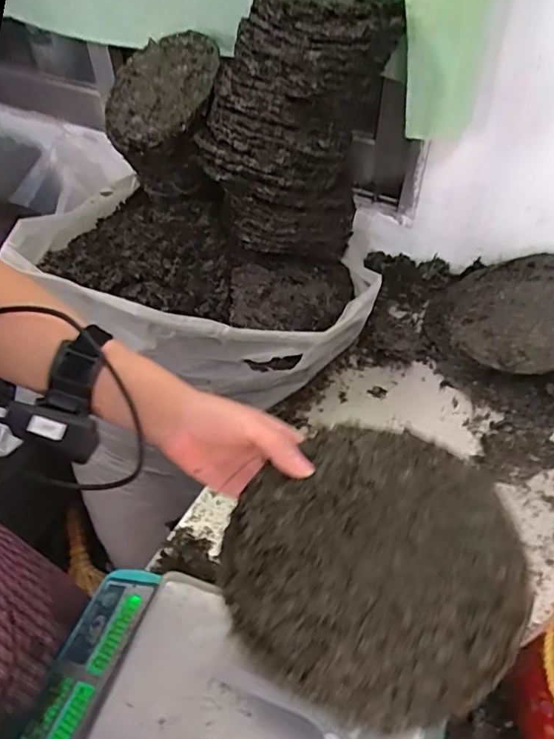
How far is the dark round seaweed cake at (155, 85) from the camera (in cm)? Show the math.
Opposite edges: (210, 38), (113, 144)
True size ≈ 22.1 cm
Size in the image = √((210 − 113)² + (144 − 38)²) = 144 px
Focal length ≈ 550 px
Distance from the camera = focal length × true size / size in the image = 550 × 22.1 / 144 = 84.4 cm
